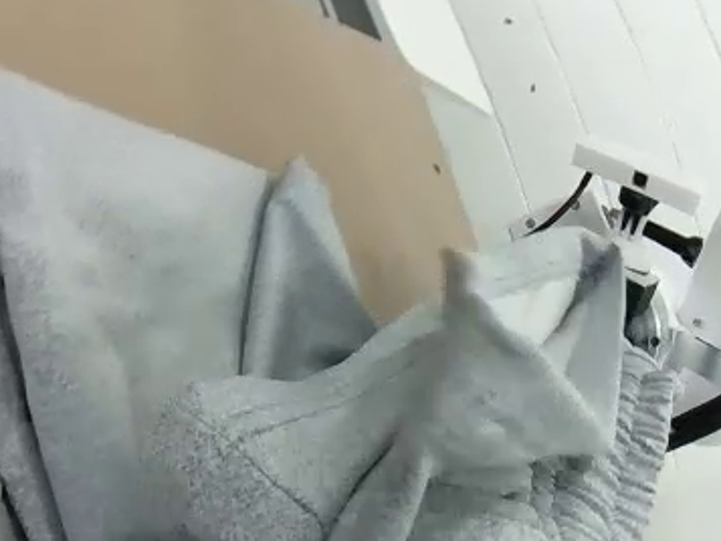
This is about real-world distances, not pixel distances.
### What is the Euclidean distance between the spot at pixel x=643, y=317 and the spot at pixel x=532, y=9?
My estimate is 1482 millimetres.

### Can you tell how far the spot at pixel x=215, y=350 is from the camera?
Approximately 292 millimetres.

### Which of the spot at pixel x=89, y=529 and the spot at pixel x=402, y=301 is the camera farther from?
The spot at pixel x=402, y=301, I'd say.

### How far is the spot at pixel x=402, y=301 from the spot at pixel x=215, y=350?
Roughly 247 millimetres.

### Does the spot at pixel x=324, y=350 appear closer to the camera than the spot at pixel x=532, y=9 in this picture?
Yep

